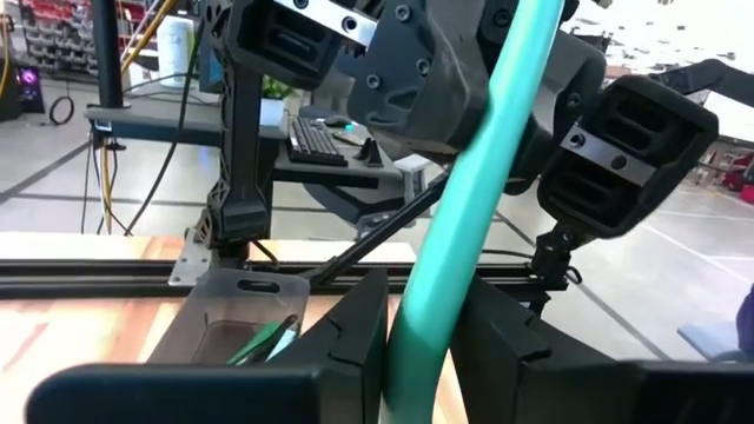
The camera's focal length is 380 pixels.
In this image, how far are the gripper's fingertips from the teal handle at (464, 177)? roughly 0.039 m
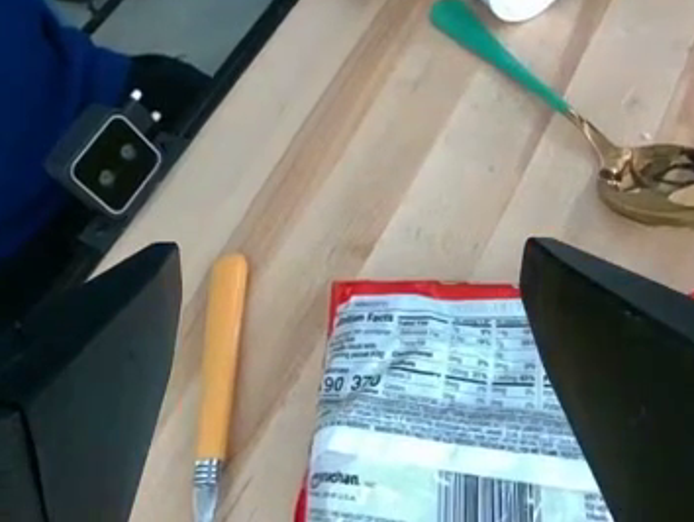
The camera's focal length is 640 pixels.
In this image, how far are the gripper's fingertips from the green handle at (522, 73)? roughly 0.234 m
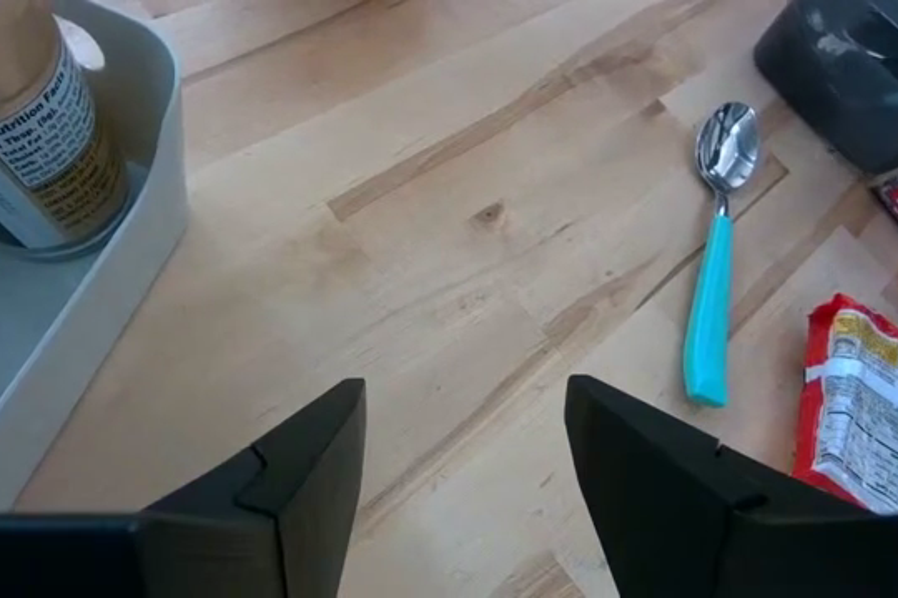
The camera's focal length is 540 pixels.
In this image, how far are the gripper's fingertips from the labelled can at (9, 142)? roughly 0.145 m
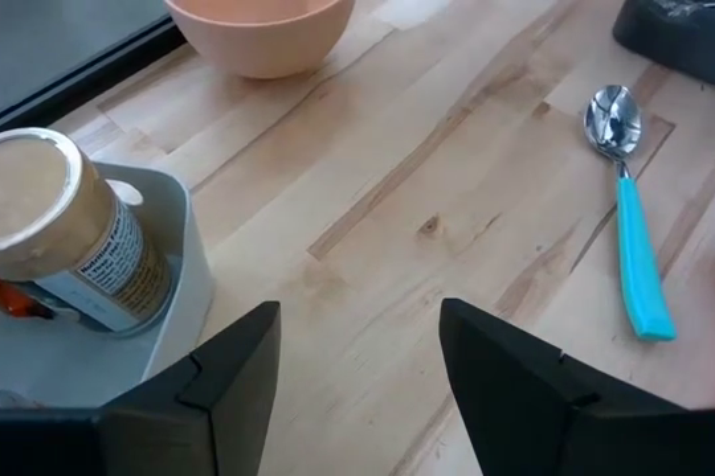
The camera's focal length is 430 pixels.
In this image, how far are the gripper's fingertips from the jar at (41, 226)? roughly 0.119 m
